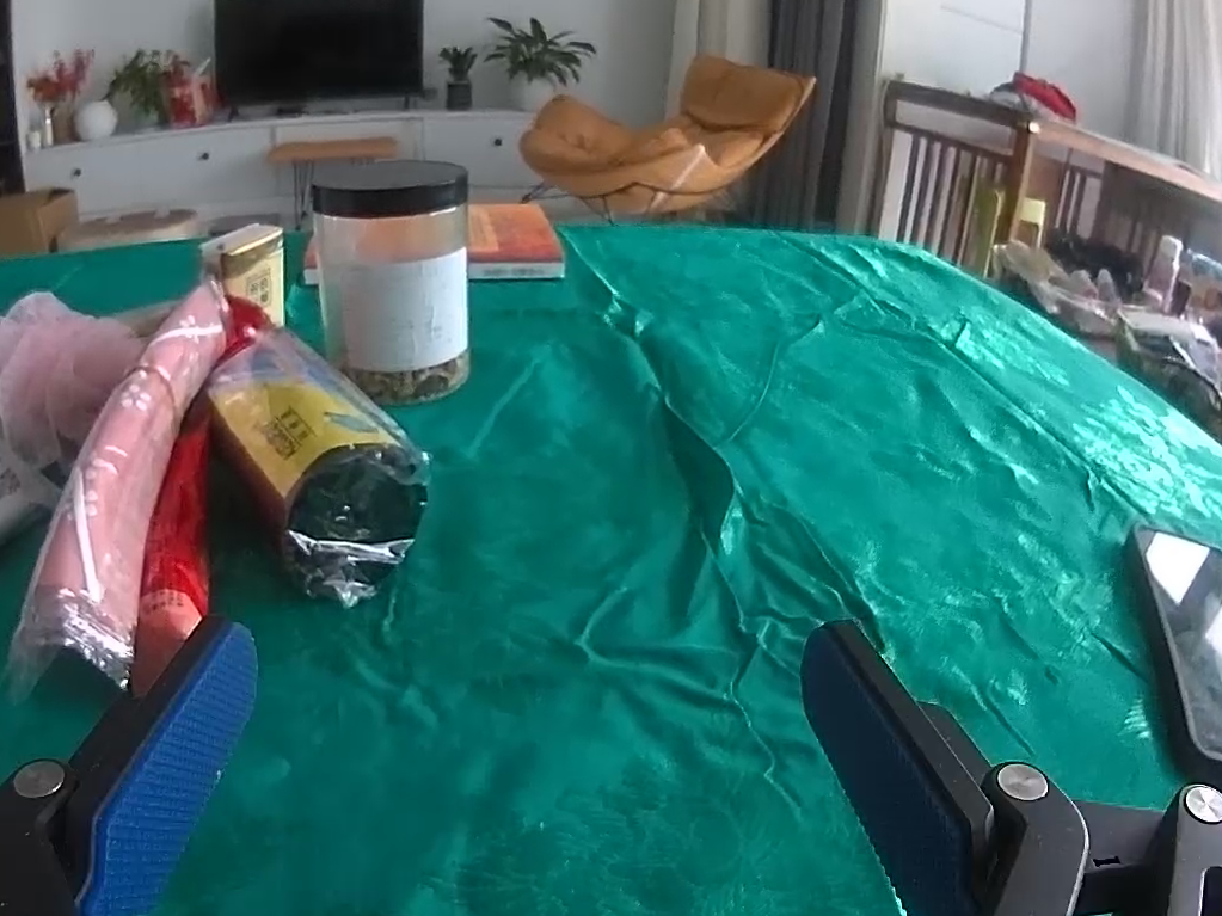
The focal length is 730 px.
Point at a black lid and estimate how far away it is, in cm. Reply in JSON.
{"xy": [362, 189], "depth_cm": 31.9}
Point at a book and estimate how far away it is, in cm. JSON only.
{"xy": [515, 243], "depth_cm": 56.4}
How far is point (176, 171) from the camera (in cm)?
257.8
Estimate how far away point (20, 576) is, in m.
0.242
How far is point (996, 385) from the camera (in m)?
0.410
